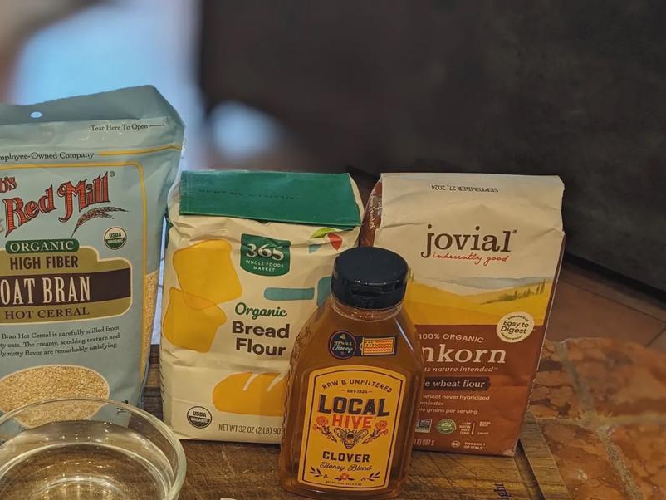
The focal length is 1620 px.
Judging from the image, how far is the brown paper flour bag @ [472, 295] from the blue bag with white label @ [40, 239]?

The distance is about 0.277m.

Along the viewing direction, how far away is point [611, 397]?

1.227m or so.

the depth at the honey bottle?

Its depth is about 1.006m.

